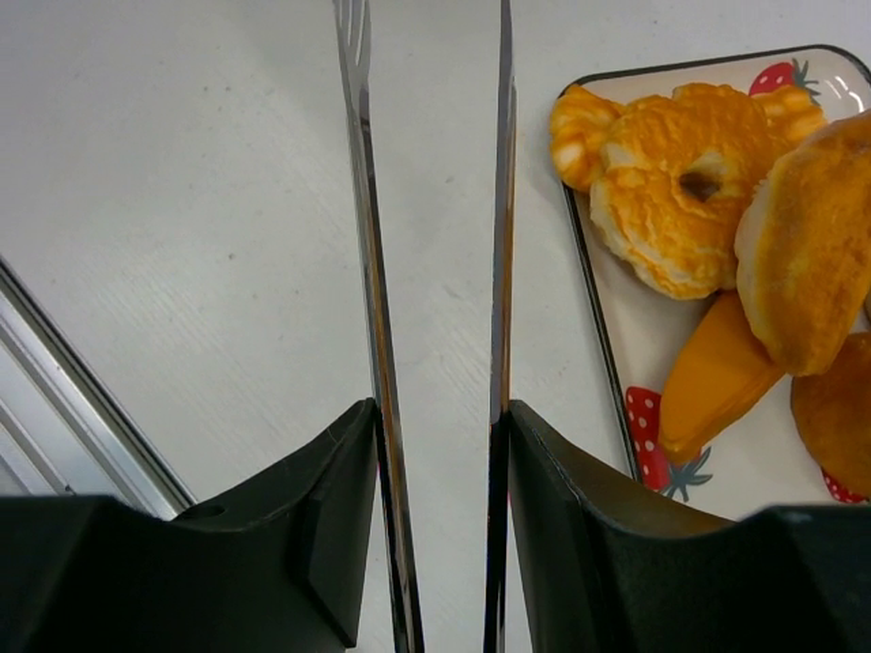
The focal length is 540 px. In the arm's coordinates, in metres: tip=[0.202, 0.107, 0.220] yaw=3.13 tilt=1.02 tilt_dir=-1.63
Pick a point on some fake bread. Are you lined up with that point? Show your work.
Fake bread: at (674, 191)
Where the gripper would land if lowered straight down: (416, 405)
Gap right in the image ~ 0.154 m
Gap up in the image ~ 0.130 m
Image right, in the arm's axes = (cos(yaw), sin(yaw)) = (cos(3.13), sin(3.13)) = (-1.000, 0.012)
Image up, in the arm's axes = (-sin(yaw), cos(yaw)) = (-0.012, -1.000)
Move = gap right * image right + gap up * image up = 0.154 * (-1.000, 0.012) + 0.130 * (-0.012, -1.000) = (-0.156, -0.128) m
Target = tip + move = (0.202, 0.107) + (-0.156, -0.128) = (0.046, -0.021) m
Length of the move = sqrt((-0.156)**2 + (-0.128)**2) = 0.202 m
Lined up (within 0.02 m)? 0.202 >= 0.02, so no
